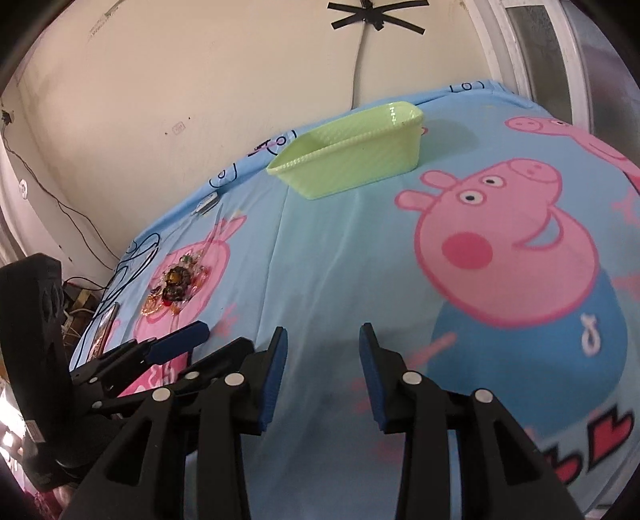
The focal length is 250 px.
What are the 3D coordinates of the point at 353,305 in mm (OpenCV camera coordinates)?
(18, 19, 143)

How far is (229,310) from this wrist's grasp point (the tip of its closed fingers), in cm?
10.0

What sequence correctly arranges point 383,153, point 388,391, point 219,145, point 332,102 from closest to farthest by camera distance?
point 388,391 → point 383,153 → point 332,102 → point 219,145

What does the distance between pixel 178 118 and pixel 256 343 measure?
570 millimetres

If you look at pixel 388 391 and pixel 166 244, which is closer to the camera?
pixel 388 391

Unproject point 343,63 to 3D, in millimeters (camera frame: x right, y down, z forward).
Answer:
(43, -427, 364)

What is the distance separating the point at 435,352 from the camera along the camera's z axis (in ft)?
0.337

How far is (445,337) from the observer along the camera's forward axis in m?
0.105

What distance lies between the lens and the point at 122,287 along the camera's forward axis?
438 mm

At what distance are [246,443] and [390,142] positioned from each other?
9.66 inches

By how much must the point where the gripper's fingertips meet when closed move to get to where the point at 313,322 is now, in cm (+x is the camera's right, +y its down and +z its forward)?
(-0.6, -0.7, 1.7)

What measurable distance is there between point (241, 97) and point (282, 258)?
44.0cm

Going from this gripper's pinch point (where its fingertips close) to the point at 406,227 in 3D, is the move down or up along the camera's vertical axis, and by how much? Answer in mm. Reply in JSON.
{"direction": "up", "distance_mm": 70}

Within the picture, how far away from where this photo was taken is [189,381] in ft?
0.325

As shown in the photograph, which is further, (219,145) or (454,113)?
(219,145)

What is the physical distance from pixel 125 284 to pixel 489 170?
677 mm

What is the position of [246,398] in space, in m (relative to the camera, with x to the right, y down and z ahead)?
(-0.025, 0.042, 0.072)

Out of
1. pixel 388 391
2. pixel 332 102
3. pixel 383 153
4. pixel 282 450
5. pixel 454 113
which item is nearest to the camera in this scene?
pixel 388 391

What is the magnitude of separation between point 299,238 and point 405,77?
1.506 ft

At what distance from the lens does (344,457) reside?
87 mm

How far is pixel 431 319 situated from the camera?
0.115 meters

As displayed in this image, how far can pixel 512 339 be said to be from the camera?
86mm

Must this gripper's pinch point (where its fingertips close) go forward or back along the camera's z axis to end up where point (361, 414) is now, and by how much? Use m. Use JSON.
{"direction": "back", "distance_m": 0.031}

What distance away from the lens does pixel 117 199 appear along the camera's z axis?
0.532 metres

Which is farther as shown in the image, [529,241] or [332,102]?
[332,102]

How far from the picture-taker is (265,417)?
0.223ft

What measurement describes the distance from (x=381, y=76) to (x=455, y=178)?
0.384 metres
